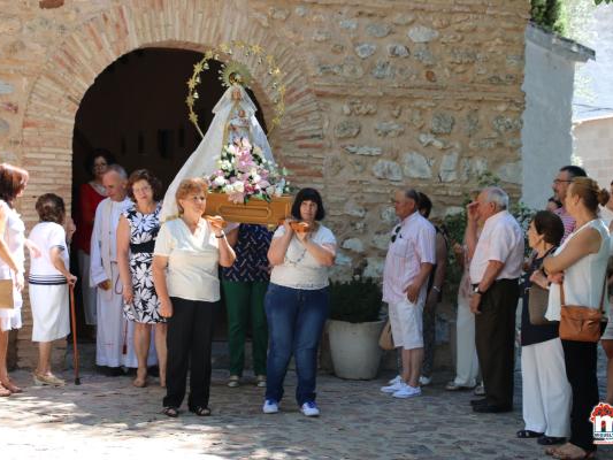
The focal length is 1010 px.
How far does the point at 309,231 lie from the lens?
23.6 feet

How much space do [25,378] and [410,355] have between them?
3.17 metres

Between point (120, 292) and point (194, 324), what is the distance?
188 cm

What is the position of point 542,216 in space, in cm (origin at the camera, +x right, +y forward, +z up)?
(156, 667, 9)

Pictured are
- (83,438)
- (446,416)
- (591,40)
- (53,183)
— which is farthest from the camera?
(591,40)

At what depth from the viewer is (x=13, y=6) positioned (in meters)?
8.68

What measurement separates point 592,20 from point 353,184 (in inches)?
703

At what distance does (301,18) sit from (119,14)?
1692 mm

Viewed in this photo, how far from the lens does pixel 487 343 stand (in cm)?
758

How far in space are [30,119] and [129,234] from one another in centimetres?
153

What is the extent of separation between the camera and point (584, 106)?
25.0 metres

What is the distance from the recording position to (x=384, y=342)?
8.55 m

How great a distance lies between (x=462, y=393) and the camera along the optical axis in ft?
27.4

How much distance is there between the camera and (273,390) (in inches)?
288

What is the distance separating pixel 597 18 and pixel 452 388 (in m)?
21.5

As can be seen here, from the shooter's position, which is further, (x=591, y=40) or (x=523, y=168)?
(x=591, y=40)

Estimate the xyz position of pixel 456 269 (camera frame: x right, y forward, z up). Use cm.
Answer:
(136, 921, -36)

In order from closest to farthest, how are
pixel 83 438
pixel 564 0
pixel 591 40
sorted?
pixel 83 438, pixel 564 0, pixel 591 40

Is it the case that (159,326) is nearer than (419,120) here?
Yes

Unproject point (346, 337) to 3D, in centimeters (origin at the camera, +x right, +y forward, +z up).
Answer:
(35, 888, -95)

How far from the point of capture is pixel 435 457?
6108 millimetres

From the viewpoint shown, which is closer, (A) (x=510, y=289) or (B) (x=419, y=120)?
(A) (x=510, y=289)

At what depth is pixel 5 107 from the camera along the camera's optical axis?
28.5 feet
